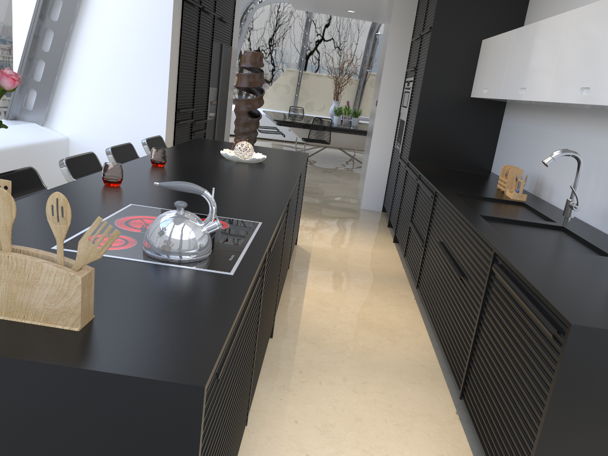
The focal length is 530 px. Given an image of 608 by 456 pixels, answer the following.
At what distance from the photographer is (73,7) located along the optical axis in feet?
15.9

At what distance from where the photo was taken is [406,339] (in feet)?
10.7

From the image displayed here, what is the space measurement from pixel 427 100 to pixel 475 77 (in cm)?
47

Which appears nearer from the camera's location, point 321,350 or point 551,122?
point 321,350

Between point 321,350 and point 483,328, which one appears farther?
point 321,350

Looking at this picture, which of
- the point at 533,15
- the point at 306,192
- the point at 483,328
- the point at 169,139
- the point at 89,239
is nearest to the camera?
the point at 89,239

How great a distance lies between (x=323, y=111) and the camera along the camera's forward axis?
528 inches

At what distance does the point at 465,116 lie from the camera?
16.5ft

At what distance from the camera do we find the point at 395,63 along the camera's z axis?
20.6 ft

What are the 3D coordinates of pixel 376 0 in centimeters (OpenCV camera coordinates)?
(120, -373, 865)

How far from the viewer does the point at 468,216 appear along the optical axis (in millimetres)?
2888

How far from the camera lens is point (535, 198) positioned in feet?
12.5

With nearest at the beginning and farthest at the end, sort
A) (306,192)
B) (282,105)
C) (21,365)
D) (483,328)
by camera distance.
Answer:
1. (21,365)
2. (483,328)
3. (306,192)
4. (282,105)

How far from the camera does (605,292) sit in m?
1.90

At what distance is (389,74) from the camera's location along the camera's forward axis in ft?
20.7

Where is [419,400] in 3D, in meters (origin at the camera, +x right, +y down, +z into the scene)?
(0.58, 0.86, 2.62)

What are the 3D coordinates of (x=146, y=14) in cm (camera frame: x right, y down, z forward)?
(-147, -199, 490)

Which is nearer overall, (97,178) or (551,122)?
(97,178)

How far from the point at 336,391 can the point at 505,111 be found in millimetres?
3493

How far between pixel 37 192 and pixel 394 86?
15.4ft

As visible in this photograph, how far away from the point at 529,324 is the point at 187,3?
465 centimetres

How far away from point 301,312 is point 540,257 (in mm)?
1642

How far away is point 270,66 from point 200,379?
1240cm
